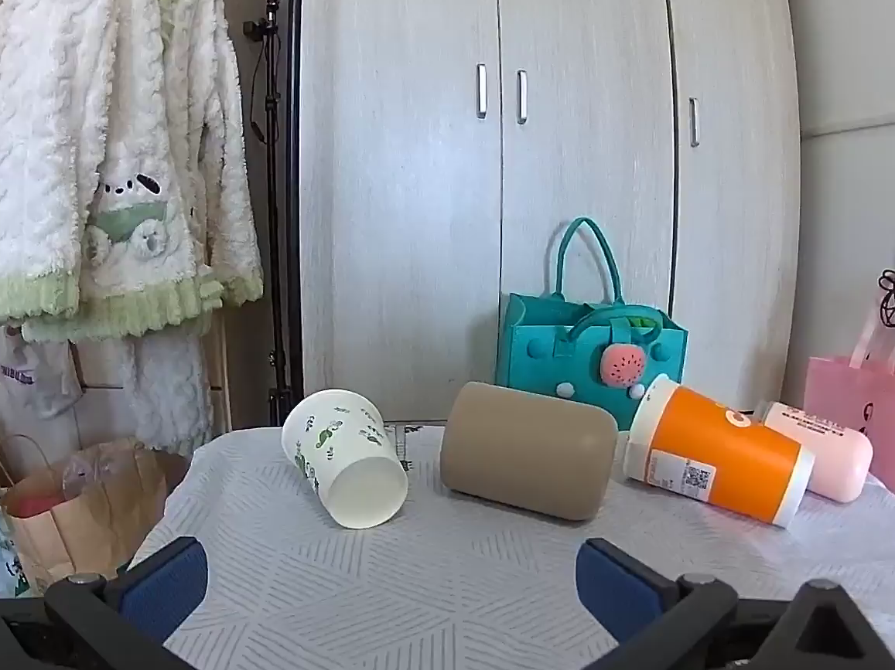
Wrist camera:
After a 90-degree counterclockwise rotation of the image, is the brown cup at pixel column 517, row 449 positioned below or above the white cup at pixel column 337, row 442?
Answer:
above
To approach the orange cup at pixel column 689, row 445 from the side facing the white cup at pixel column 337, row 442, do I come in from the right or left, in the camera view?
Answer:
left
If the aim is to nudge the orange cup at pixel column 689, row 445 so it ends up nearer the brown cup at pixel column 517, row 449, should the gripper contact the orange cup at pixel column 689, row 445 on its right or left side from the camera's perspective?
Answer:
right
